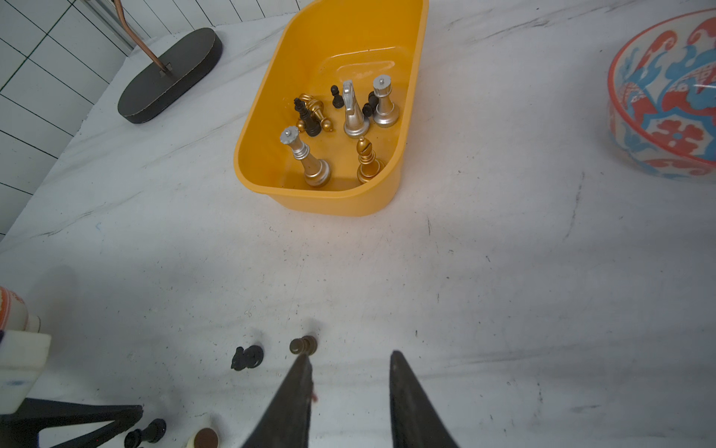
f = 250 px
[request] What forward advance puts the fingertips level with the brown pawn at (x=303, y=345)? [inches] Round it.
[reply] 3
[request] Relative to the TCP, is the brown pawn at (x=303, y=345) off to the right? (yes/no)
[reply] No
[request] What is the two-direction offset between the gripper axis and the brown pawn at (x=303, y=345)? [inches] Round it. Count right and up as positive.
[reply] -1, -3
